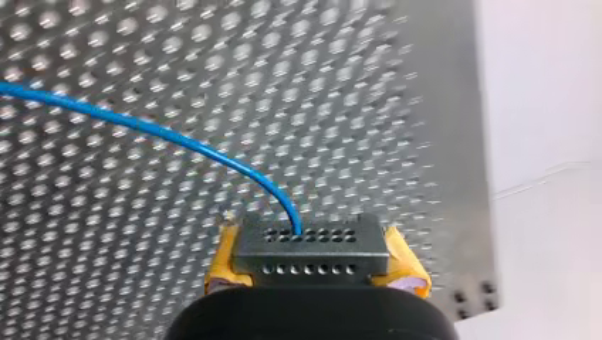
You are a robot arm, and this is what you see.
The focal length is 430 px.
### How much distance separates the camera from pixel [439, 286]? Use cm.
Roughly 43.7 cm.

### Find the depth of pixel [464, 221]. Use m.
Roughly 0.390 m.

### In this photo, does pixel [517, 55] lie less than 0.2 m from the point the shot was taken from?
No.

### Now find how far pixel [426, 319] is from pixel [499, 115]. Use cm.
Roughly 29.7 cm.

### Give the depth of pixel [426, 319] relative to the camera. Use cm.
Roughly 8.2 cm.

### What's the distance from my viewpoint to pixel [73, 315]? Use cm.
Roughly 40.0 cm.

